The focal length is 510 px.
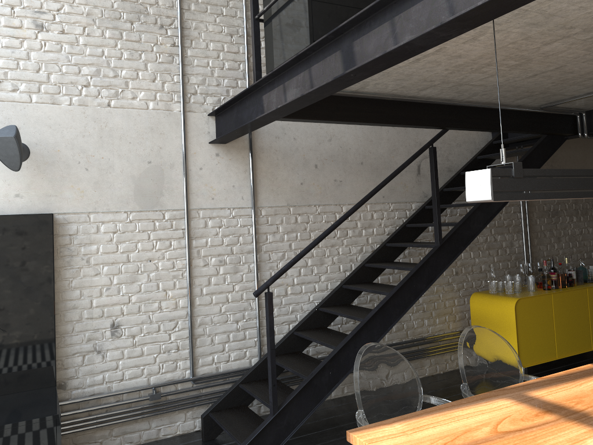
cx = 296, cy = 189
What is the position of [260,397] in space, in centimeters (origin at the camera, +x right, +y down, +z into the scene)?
(-25, 146, 359)

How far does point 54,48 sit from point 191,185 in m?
1.40

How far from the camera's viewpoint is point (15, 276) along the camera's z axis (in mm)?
3416

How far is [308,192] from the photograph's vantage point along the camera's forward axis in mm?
4589

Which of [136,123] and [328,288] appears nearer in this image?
[136,123]

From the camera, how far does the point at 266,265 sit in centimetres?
435

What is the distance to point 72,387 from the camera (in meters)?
3.60

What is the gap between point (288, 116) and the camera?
3385 mm

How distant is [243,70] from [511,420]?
10.9 feet

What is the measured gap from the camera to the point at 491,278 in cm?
525

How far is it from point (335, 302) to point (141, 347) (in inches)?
63.2

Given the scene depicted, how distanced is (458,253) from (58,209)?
307 centimetres

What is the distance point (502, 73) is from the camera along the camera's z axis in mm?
3313

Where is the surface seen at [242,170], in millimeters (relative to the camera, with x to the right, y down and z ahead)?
(-456, -156, 4317)

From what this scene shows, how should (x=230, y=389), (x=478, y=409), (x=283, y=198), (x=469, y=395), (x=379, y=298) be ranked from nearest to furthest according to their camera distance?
(x=478, y=409), (x=469, y=395), (x=230, y=389), (x=283, y=198), (x=379, y=298)

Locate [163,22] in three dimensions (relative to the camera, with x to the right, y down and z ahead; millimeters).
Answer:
(-1065, -1337, 4108)

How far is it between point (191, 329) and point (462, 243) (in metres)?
2.27

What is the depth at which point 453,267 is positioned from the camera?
5323 mm

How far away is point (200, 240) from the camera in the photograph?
4.12 meters

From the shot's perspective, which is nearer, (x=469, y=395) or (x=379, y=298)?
(x=469, y=395)

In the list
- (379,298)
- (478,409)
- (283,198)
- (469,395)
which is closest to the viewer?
(478,409)

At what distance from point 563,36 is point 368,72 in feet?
3.70
